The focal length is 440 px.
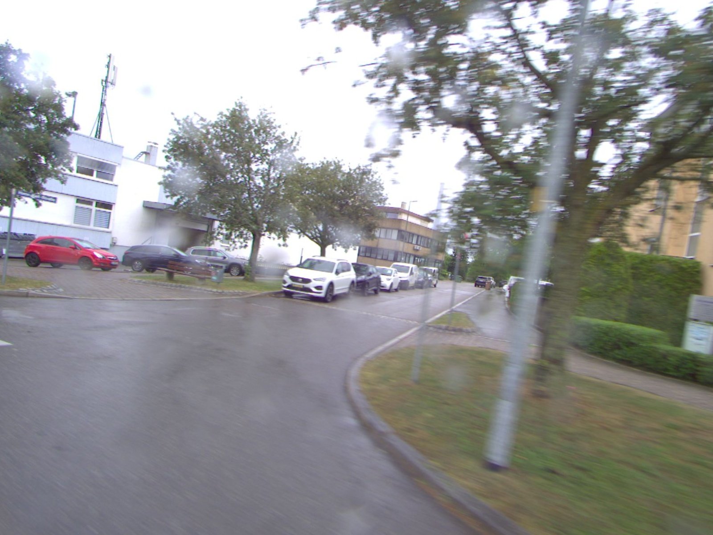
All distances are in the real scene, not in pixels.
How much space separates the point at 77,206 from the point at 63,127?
1930 centimetres

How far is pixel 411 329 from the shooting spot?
1300 cm

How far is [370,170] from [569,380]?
345 cm

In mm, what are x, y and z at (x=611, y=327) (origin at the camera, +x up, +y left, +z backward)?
(-1428, -6293, -10589)

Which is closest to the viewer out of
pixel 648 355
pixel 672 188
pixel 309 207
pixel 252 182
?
pixel 672 188

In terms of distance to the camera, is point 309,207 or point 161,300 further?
point 309,207

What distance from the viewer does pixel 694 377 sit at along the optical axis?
29.1ft

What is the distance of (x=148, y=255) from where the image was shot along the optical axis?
2387cm

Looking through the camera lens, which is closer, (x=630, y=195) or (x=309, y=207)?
(x=630, y=195)

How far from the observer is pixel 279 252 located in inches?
1781

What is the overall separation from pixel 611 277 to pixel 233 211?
13970 millimetres

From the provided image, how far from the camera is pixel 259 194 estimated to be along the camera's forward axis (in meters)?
19.0

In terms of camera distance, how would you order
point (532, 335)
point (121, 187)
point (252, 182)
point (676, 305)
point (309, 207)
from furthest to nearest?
point (121, 187)
point (309, 207)
point (252, 182)
point (676, 305)
point (532, 335)

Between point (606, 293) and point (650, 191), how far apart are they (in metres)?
8.43

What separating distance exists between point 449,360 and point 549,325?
90.2 inches

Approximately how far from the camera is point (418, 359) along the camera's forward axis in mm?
7300

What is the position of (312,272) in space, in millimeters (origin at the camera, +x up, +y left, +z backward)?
(-183, 1692, -16918)

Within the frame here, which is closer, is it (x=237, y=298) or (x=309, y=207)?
(x=237, y=298)

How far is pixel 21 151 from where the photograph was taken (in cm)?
1233

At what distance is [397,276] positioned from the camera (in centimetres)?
2817

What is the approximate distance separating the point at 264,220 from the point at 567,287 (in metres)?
16.2

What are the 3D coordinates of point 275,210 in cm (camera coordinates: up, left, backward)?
(263, 393, -2152)

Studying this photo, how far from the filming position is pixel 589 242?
17.5 feet
